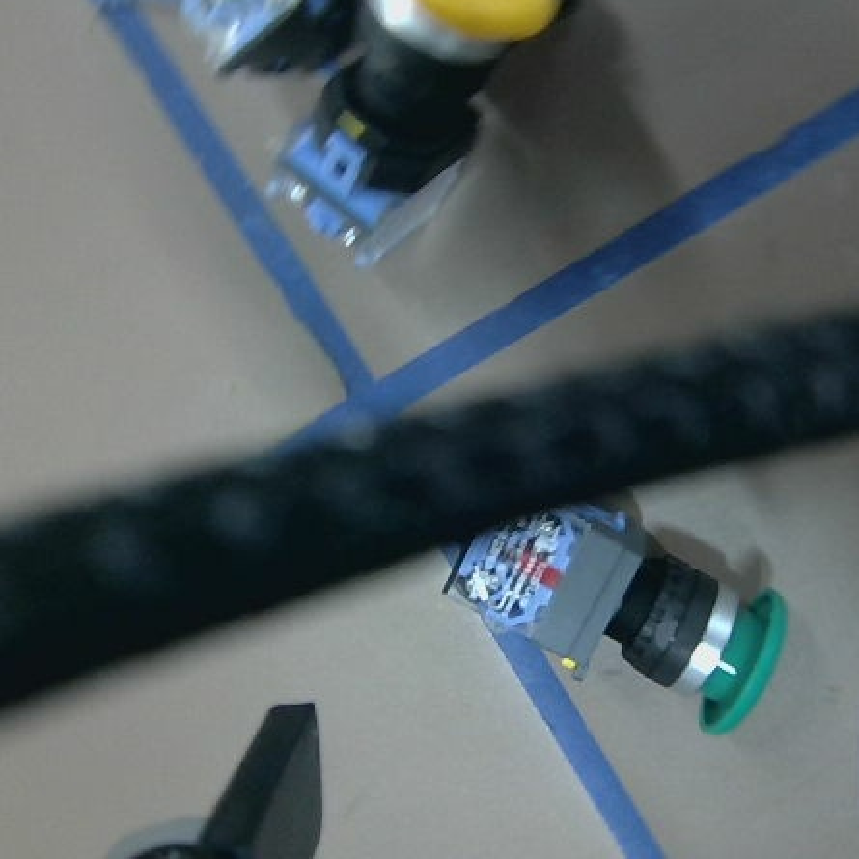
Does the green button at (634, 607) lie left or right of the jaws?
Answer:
right
